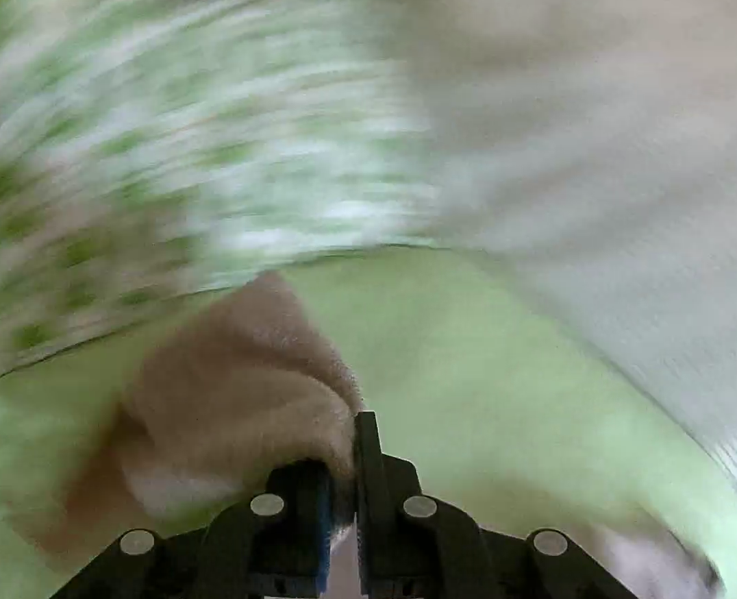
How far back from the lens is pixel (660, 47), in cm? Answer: Roughly 17.2 centimetres from the viewpoint.
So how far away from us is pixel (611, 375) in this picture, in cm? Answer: Approximately 31.0 centimetres.
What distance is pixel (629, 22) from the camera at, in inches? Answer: Looks like 6.8 inches.
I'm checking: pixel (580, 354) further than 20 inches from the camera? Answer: nope
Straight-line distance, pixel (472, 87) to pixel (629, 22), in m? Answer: Around 0.120 metres, point to point.
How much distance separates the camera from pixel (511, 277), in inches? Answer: 12.6 inches or so.
